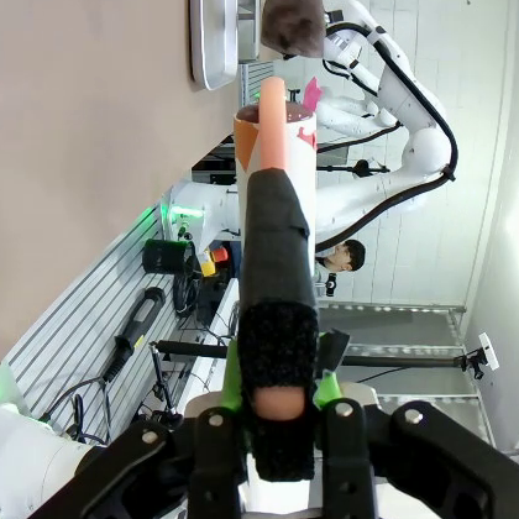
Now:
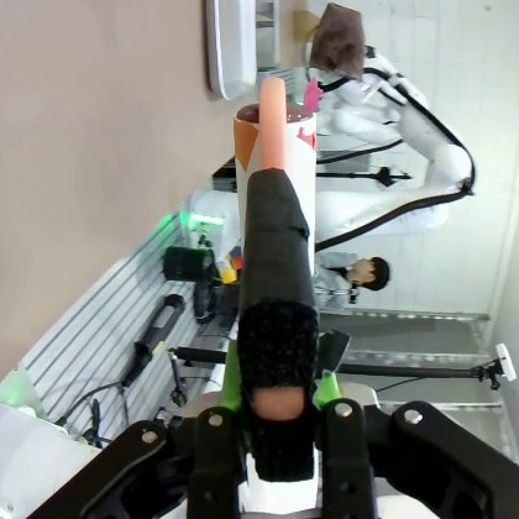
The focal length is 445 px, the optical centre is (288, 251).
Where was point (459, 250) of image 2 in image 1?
[435, 242]
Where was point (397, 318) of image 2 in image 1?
[373, 310]
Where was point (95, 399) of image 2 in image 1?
[77, 395]
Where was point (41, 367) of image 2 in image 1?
[23, 363]
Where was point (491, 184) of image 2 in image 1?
[468, 178]
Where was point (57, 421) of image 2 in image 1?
[41, 418]
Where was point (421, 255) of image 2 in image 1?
[398, 247]
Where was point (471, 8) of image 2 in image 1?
[451, 2]
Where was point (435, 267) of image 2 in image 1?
[412, 259]
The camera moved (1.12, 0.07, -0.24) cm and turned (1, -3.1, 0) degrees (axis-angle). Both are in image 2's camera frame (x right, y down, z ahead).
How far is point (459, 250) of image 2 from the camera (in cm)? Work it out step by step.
Same point in image 1: (435, 242)
Lens distortion: too large to triangulate
Depth by eye ≈ 432.0 cm
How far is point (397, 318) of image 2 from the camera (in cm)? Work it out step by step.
Same point in image 1: (373, 310)
Lens distortion: small
Corrected for the turn = (373, 310) rotated by (-1, 3.1, 0) degrees = (398, 319)
Disparity in x = 398 − 397 = 1 px, too small to triangulate
Depth by eye ≈ 469.4 cm
